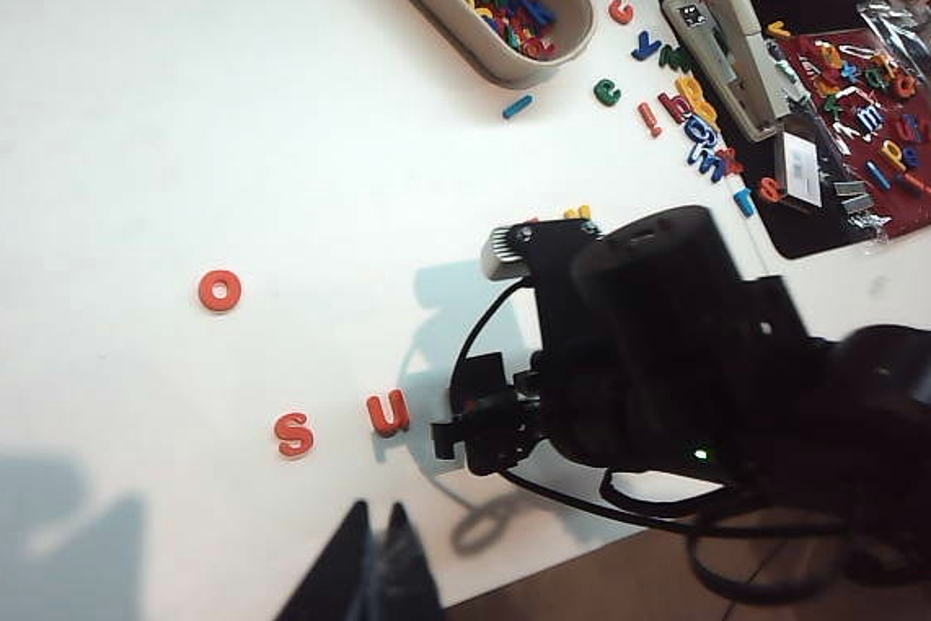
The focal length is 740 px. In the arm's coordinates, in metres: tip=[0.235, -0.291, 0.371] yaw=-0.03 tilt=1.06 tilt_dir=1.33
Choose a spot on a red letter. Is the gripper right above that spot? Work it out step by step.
Red letter: at (289, 427)
Where the gripper would land: (182, 617)
Gap right in the picture ~ 0.039 m
Gap up in the picture ~ 0.097 m
Picture right, in the arm's axes = (cos(yaw), sin(yaw)) = (cos(-0.03), sin(-0.03)) = (1.000, -0.030)
Picture up, in the arm's axes = (-sin(yaw), cos(yaw)) = (0.030, 1.000)
Move = gap right * picture right + gap up * picture up = 0.039 * (1.000, -0.030) + 0.097 * (0.030, 1.000) = (0.042, 0.096) m
Target = tip + move = (0.235, -0.291) + (0.042, 0.096) = (0.277, -0.195) m
Distance to move = sqrt(0.042**2 + 0.096**2) = 0.105 m
Lined up (within 0.02 m)? 0.105 >= 0.02, so no
